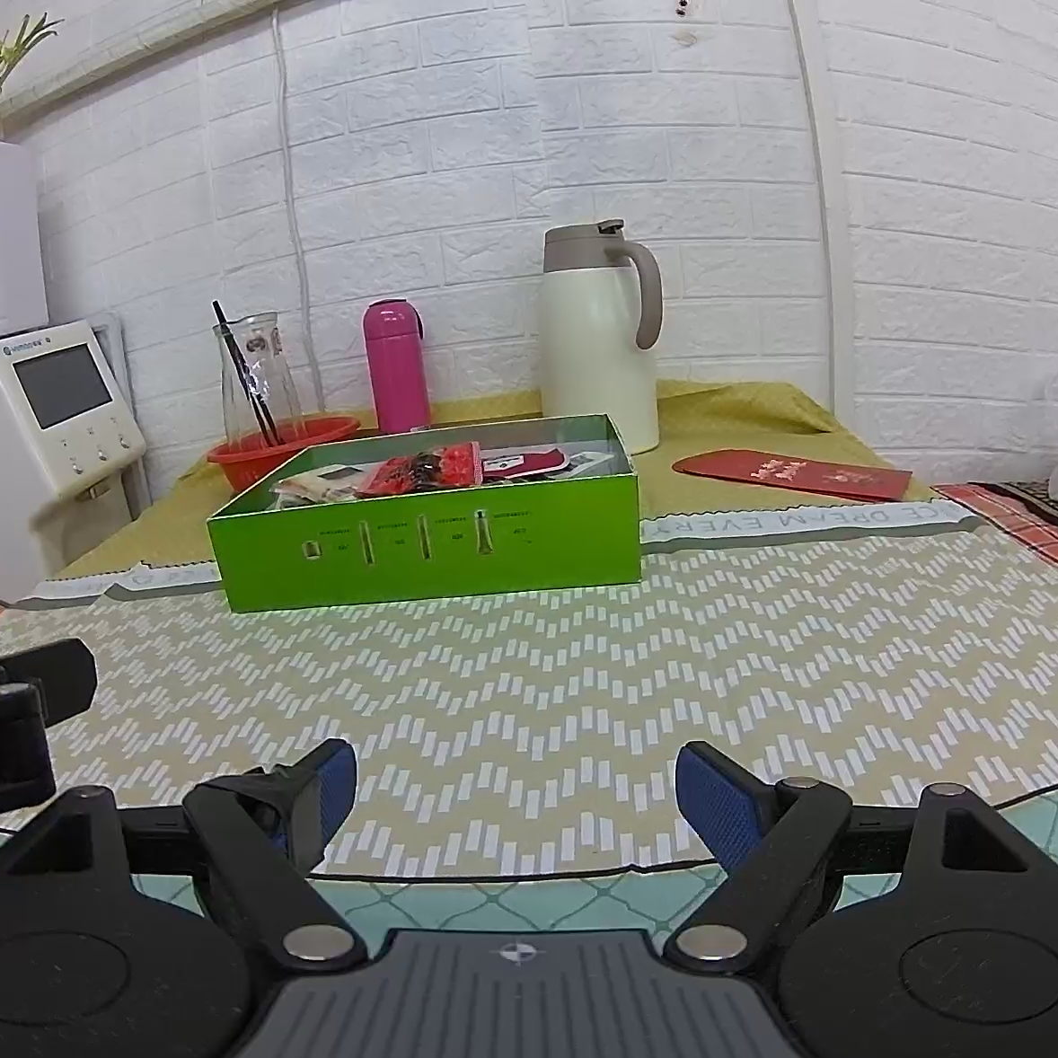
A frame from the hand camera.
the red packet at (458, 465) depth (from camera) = 18.6 inches.
